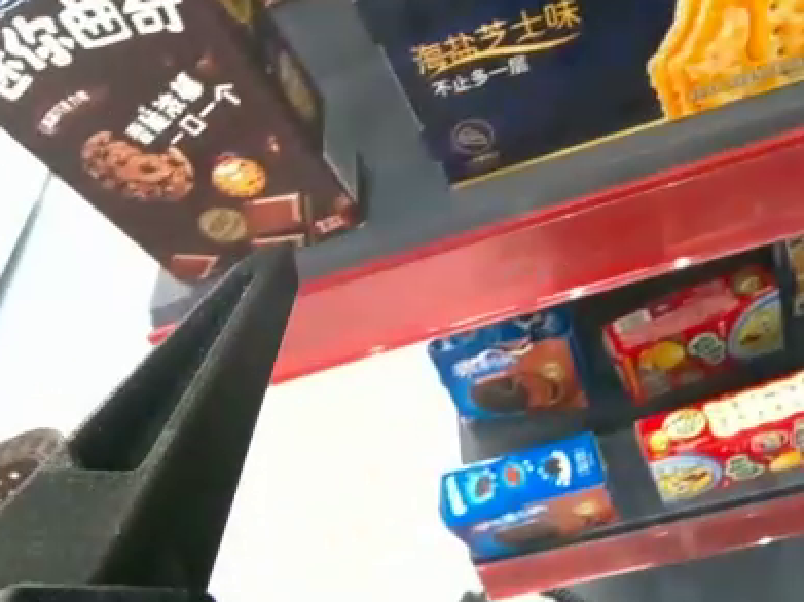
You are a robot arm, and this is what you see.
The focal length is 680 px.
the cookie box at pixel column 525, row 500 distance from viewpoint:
50.5 cm
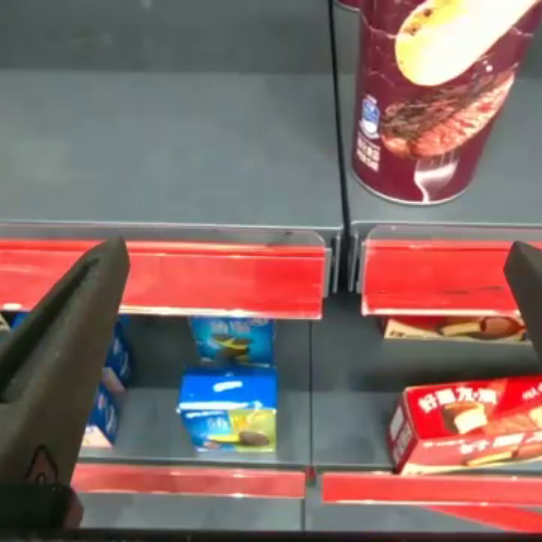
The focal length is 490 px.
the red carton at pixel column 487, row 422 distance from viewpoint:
47.6 cm
